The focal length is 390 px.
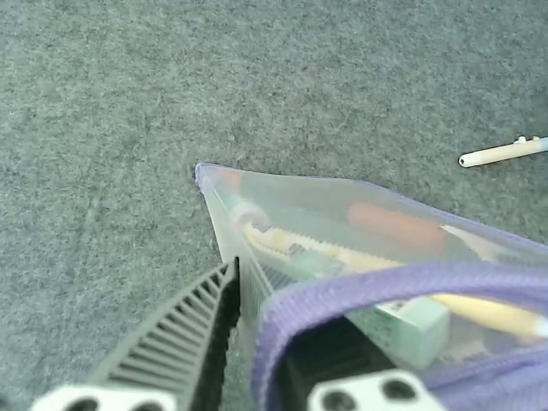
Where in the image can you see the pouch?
(342,232)

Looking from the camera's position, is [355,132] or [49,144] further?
[355,132]

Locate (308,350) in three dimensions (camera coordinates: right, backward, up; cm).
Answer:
(0.8, -8.9, -3.3)

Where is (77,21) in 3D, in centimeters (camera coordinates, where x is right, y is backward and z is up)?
(-14.9, -29.5, 14.0)

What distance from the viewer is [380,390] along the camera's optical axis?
75mm

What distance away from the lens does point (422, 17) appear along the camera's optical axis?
37.0 centimetres

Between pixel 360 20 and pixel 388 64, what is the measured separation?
48 mm

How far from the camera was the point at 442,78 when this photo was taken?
355 mm

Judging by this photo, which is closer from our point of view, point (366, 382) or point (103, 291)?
point (366, 382)

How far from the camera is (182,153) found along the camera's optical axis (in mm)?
286

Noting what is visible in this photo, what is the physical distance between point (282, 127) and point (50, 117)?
16.7 centimetres

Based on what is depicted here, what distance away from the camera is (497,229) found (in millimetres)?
323

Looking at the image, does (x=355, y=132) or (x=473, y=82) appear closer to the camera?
(x=355, y=132)

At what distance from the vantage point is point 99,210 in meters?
0.263

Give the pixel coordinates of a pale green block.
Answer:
(410,324)

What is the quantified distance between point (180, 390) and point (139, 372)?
1.0cm

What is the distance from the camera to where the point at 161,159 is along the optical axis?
281 millimetres

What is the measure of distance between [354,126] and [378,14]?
0.398 ft

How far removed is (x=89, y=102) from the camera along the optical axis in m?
0.282
